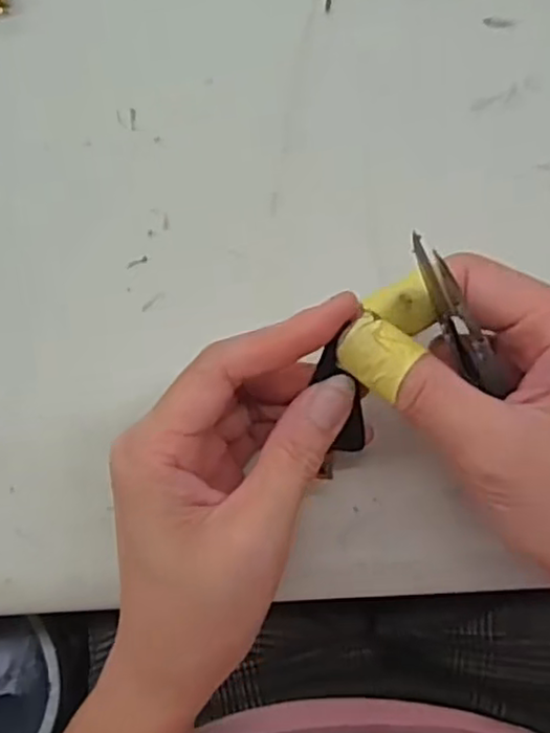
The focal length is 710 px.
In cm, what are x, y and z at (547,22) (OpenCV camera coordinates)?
(10.7, -13.6, 31.6)

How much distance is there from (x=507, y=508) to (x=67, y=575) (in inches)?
6.95

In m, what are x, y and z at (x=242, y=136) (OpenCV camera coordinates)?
(-0.016, -0.096, 0.314)

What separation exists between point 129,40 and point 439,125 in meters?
0.139

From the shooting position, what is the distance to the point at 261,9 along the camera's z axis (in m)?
0.322

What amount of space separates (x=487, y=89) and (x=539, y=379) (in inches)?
5.54

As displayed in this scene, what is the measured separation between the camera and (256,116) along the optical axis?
0.315m

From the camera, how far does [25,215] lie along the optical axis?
309mm

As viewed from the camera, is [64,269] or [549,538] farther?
[64,269]

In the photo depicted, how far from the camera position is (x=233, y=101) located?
31.7 centimetres

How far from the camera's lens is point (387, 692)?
1.339 ft

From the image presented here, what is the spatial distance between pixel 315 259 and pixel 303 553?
12.1 cm

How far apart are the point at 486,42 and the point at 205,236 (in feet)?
0.448

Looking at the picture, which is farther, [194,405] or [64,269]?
[64,269]

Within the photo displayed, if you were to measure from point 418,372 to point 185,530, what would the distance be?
89 mm

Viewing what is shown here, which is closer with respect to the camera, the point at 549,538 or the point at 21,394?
the point at 549,538

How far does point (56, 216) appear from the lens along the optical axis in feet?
1.011

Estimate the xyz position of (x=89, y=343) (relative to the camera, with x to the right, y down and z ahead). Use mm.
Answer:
(-81, -9, 300)

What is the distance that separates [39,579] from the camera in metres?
0.286

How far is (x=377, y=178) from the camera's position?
0.993 ft

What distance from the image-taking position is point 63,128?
314mm
